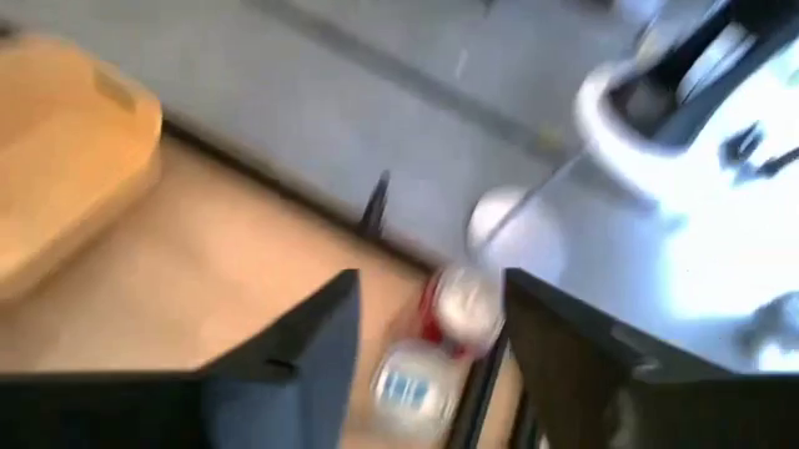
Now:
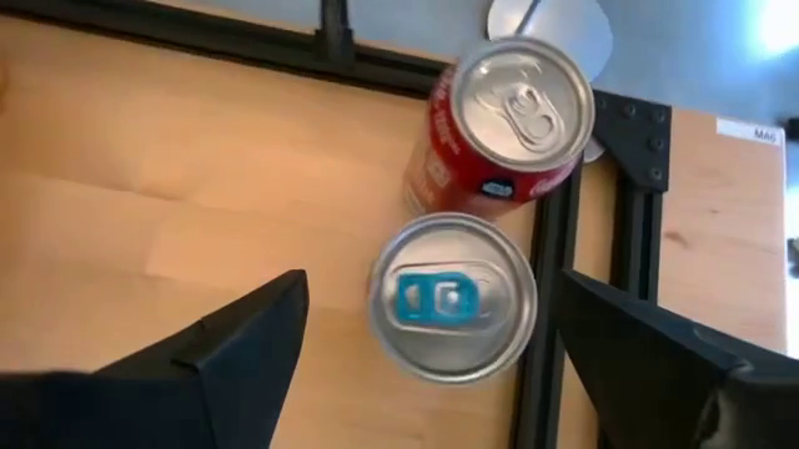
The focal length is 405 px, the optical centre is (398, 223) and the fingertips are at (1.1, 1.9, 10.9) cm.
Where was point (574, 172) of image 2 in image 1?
[498, 352]
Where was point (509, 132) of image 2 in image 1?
[461, 315]
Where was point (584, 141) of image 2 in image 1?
[497, 334]
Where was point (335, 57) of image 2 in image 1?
[368, 237]
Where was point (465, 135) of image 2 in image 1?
[439, 309]
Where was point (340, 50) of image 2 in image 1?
[371, 236]
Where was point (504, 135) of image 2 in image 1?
[458, 316]
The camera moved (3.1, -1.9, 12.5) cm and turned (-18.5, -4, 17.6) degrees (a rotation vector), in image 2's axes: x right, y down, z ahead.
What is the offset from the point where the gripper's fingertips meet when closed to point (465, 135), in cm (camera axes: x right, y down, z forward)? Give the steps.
In image 1: (439, 309)
Lens distortion: small, but the shift is too small to rely on once the turn is undone
Estimated depth ≈ 14.7 cm
Right of the camera = (x - centre x) * depth / focal length = (465 - 398) * 14.7 / 405 = 2.4 cm
Down from the camera = (y - centre y) * depth / focal length = (135 - 223) * 14.7 / 405 = -3.2 cm
Offset = (right, down, depth) - fingertips = (2.4, -3.2, 14.7) - (1.1, 1.9, 10.9) = (1.3, -5.1, 3.8) cm
Between the fingers? no
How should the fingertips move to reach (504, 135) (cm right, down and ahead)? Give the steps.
In image 1: (458, 316)
Lens distortion: small, but the shift is too small to rely on once the turn is undone
Estimated depth ≈ 14.8 cm
Right of the camera = (x - centre x) * depth / focal length = (504 - 398) * 14.8 / 405 = 3.9 cm
Down from the camera = (y - centre y) * depth / focal length = (135 - 223) * 14.8 / 405 = -3.2 cm
Offset = (right, down, depth) - fingertips = (3.9, -3.2, 14.8) - (1.1, 1.9, 10.9) = (2.8, -5.1, 3.9) cm
Between the fingers? no
